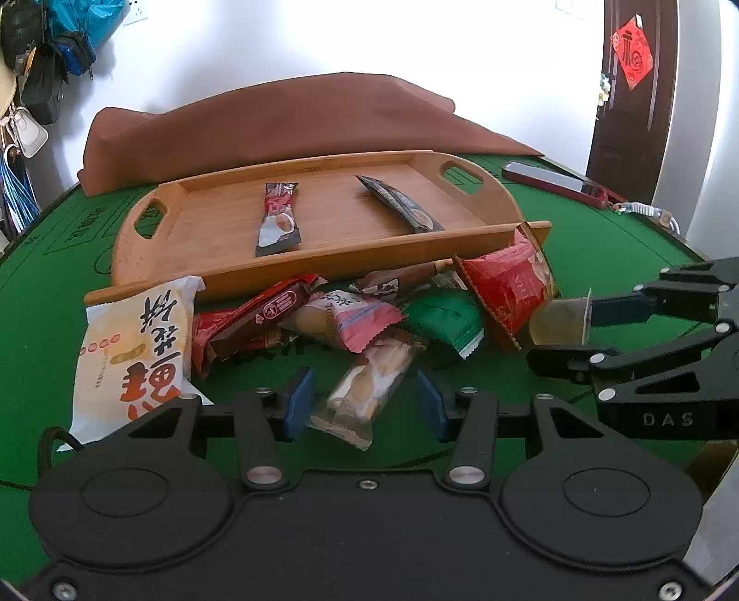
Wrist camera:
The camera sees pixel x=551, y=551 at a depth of 3.6 cm.
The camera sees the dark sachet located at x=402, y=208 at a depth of 29.4 cm.
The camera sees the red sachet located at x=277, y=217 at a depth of 27.8 cm.
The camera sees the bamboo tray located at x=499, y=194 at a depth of 30.4 cm.
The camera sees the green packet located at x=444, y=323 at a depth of 17.3 cm.
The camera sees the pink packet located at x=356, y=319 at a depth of 17.4 cm.
